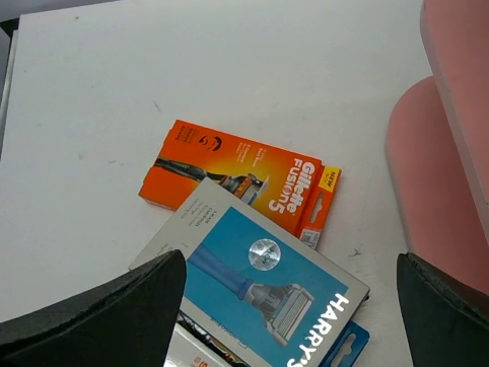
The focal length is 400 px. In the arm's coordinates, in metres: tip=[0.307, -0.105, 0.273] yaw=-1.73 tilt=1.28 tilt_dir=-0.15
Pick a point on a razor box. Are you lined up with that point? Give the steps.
Razor box: at (277, 302)
Going straight down, the gripper lands at: (310, 324)
Offset right in the picture ≈ -0.028 m
Offset up in the picture ≈ 0.019 m
Picture right, in the arm's axes = (cos(yaw), sin(yaw)) = (cos(-1.73), sin(-1.73)) = (-0.159, -0.987)
Picture up, in the arm's axes = (-sin(yaw), cos(yaw)) = (0.987, -0.159)
Move = offset right · picture right + offset up · picture up = -0.028 · (-0.159, -0.987) + 0.019 · (0.987, -0.159) = (0.023, 0.025) m
Target = tip + move = (0.307, -0.105) + (0.023, 0.025) = (0.330, -0.080) m
Distance to move = √(0.023² + 0.025²) = 0.034 m
Lined up (within 0.02 m)? 0.034 ≥ 0.02, so no
